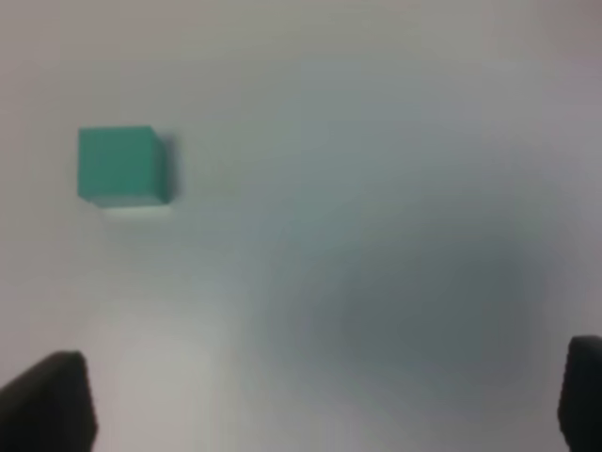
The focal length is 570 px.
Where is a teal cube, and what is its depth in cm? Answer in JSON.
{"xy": [122, 173], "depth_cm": 33.9}
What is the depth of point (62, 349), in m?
0.35
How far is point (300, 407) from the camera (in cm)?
35.0
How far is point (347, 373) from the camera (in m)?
0.35
